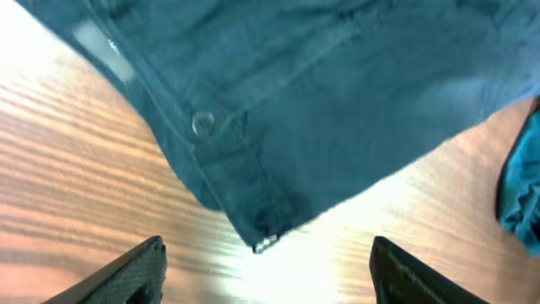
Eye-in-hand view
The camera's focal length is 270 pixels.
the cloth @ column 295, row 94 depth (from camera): 22.7 cm.
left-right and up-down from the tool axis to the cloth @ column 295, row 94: Right 2.2 cm, then up 1.6 cm.
